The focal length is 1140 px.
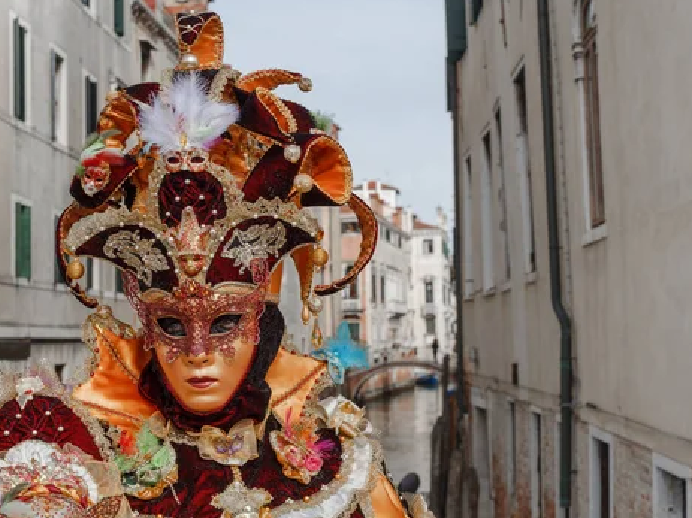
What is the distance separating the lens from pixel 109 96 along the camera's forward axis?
127 inches

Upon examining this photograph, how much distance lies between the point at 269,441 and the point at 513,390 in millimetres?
9262

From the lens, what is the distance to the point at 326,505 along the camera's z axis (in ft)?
10.5

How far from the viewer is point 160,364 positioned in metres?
3.12

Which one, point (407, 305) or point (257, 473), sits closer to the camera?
point (257, 473)

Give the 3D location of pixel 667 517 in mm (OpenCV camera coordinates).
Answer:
(1823, 1468, 6515)

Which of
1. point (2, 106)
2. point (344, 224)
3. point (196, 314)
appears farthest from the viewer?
point (344, 224)

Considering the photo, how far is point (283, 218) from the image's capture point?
124 inches

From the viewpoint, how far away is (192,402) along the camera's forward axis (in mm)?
3094

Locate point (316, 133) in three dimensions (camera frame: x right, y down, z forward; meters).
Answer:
(-0.09, -0.36, 3.24)

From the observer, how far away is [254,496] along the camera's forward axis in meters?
3.11

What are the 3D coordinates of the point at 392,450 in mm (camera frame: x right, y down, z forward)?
(1448, 5986, 35672)

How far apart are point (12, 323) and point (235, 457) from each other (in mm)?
12967

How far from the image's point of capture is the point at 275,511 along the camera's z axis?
314 centimetres

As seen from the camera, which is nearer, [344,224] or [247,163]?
[247,163]

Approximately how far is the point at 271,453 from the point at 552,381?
699 centimetres

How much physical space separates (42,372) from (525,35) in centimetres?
888

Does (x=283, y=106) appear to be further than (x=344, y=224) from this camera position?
No

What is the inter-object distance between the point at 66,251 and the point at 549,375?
293 inches

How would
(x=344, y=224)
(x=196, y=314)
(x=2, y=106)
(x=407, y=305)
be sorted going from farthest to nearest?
(x=407, y=305) → (x=344, y=224) → (x=2, y=106) → (x=196, y=314)

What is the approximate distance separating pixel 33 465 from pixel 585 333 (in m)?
6.43

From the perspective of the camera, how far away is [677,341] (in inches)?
239

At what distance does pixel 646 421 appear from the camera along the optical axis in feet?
22.1
